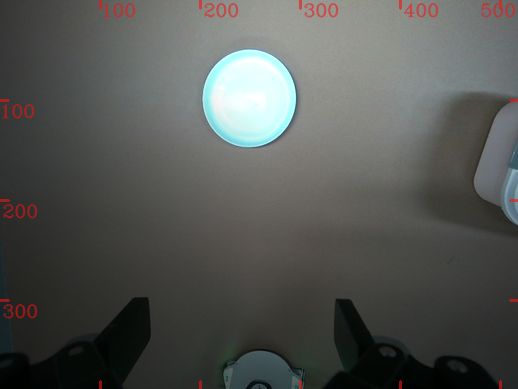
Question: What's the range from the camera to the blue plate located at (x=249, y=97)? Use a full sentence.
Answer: The estimated depth of the blue plate located at (x=249, y=97) from the camera is 62.3 centimetres.

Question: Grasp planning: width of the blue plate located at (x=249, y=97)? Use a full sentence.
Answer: Edge to edge, the blue plate located at (x=249, y=97) spans 18.4 centimetres.

